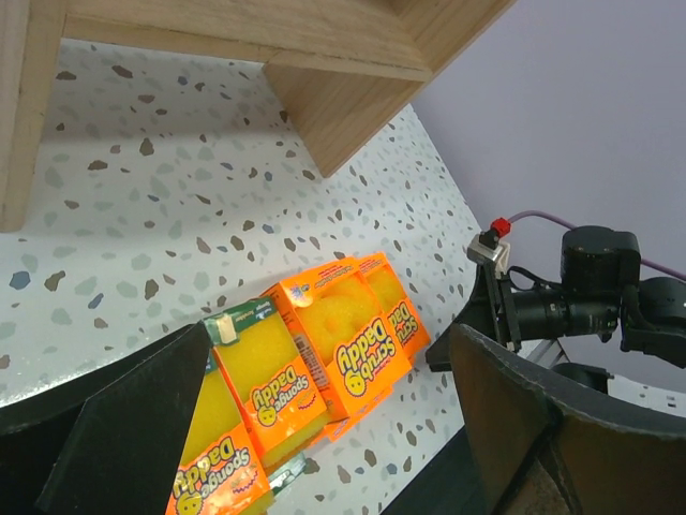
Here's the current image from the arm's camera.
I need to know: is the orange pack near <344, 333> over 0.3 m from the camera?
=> Yes
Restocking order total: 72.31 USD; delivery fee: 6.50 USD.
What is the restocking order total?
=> The restocking order total is 72.31 USD.
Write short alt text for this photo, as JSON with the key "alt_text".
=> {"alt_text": "Wrist-camera view of gripper fingers near several sponge packs on a speckled countertop, with a wooden shelf above and a robot arm to the right"}
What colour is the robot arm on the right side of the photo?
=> The robot arm on the right is black.
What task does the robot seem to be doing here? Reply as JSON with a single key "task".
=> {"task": "handling packaged sponges on a speckled surface, perhaps to pick them up or arrange them"}
